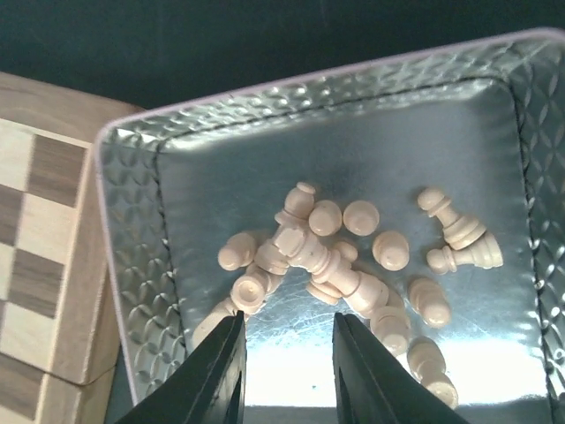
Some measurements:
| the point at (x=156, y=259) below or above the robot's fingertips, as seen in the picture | above |
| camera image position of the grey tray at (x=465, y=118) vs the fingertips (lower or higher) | higher |
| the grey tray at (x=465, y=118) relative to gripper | right 79 mm, up 43 mm and forward 85 mm |
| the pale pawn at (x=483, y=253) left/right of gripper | right |
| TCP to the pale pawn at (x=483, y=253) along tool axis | 49 mm |
